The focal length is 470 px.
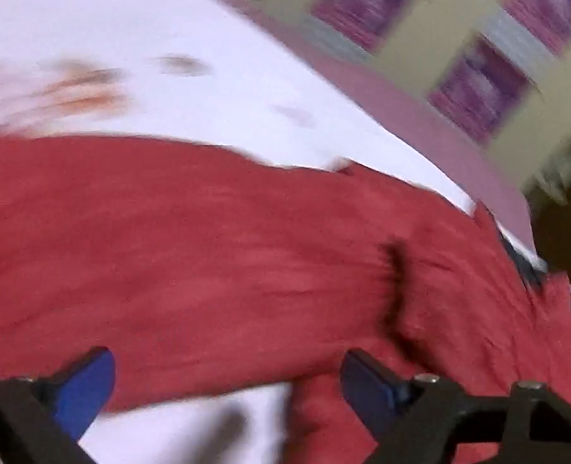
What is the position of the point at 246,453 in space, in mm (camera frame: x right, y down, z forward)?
(-14, 90, 182)

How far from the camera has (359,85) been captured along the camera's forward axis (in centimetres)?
165.7

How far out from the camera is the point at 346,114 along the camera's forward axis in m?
0.544

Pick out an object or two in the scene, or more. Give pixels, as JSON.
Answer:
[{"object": "jacket", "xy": [116, 245]}]

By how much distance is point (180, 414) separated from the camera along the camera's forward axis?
178mm

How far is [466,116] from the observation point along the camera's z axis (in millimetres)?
2446

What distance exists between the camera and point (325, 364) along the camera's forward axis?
228 mm

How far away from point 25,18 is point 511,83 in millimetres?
2499

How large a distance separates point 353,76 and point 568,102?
137.1 centimetres

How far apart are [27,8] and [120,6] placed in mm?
112

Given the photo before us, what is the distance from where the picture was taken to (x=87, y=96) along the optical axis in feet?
0.956

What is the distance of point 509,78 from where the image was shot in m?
2.268

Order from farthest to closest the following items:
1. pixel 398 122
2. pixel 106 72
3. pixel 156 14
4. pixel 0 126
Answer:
1. pixel 398 122
2. pixel 156 14
3. pixel 106 72
4. pixel 0 126

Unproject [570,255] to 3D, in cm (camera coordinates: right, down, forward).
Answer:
(210.3, 15.2, 307.8)

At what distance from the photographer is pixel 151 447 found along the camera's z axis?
0.161 m

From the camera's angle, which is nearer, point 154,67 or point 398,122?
point 154,67

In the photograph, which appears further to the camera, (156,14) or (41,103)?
(156,14)

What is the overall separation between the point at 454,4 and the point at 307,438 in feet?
8.269
